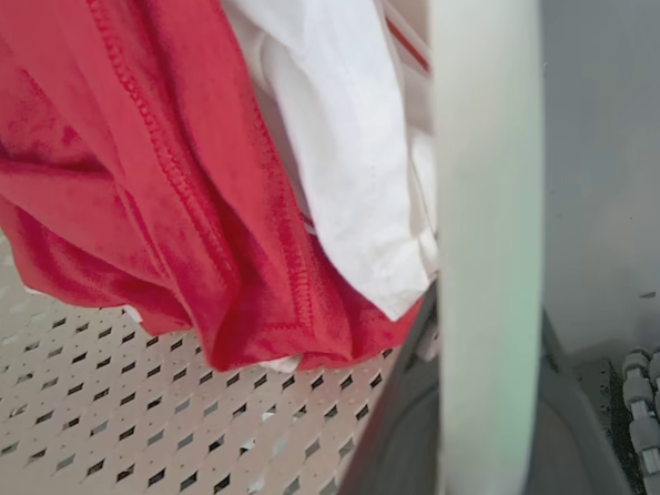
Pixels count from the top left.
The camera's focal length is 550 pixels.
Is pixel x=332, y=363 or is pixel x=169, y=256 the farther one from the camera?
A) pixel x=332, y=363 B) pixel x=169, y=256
A) pixel x=332, y=363
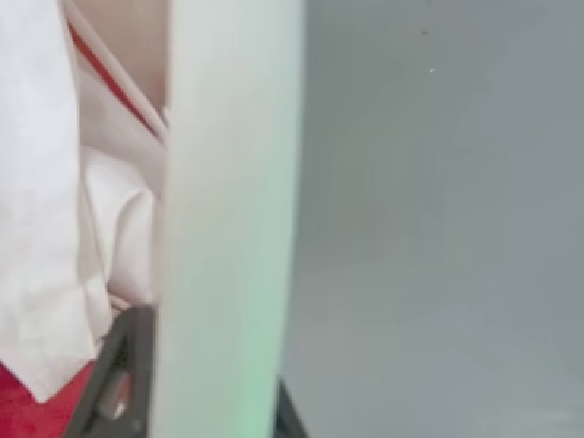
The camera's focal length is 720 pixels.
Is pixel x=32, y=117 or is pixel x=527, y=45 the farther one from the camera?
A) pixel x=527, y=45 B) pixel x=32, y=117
A) pixel x=527, y=45
